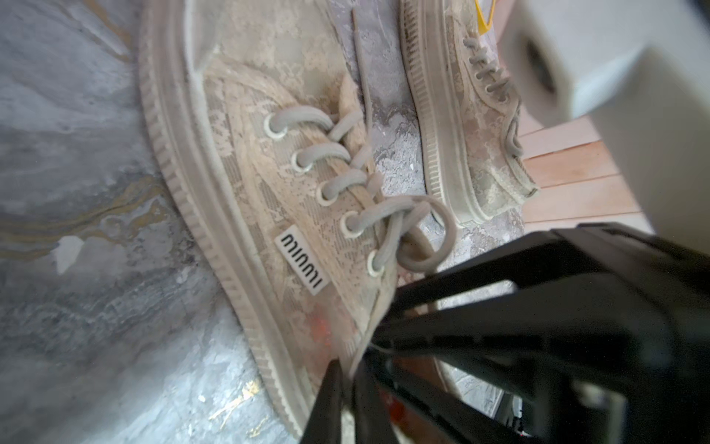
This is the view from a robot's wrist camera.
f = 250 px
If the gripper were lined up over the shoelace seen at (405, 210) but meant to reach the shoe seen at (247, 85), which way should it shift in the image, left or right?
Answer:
left
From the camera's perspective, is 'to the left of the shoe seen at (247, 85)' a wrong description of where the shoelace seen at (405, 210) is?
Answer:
yes
